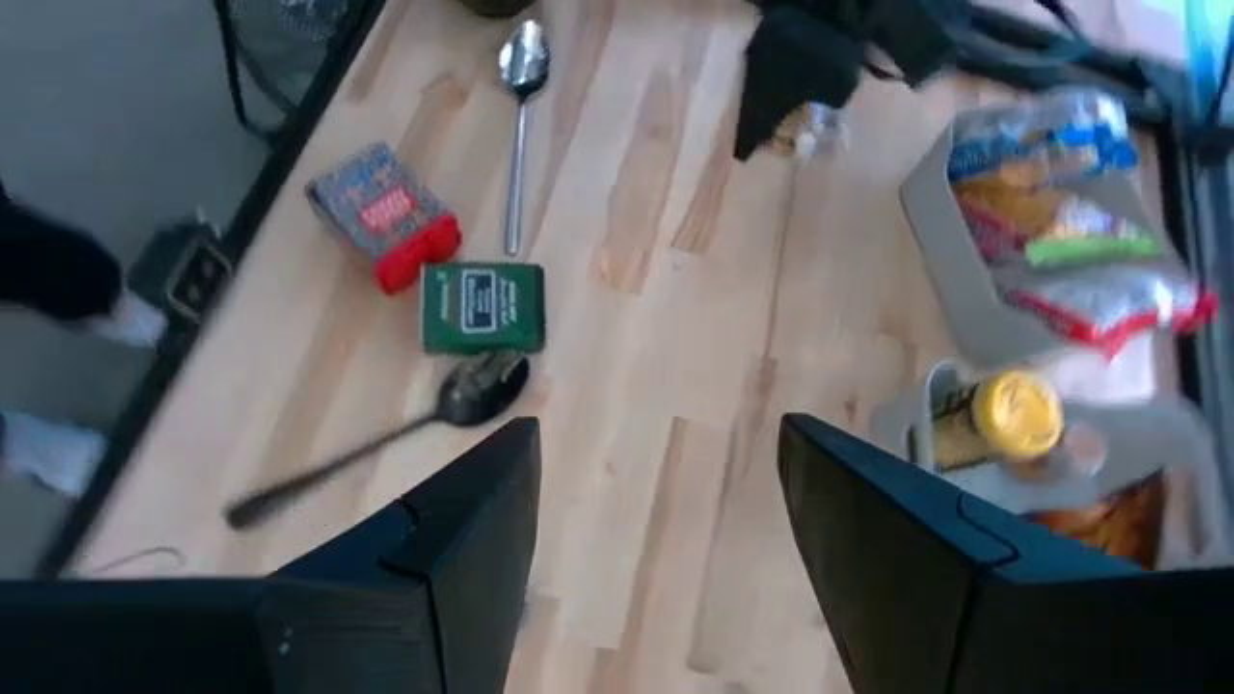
the yellow printed lid width, estimated (mm) ... 50
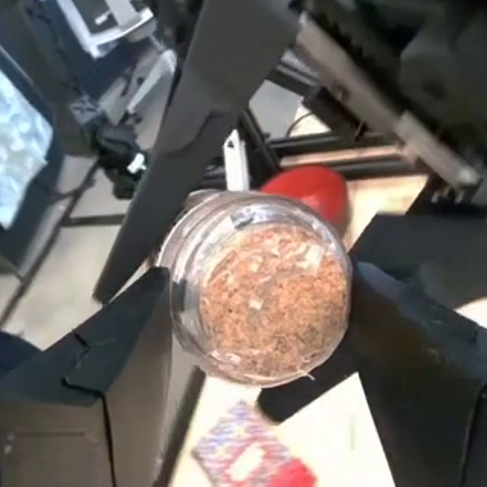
the jar width, estimated (mm) ... 36
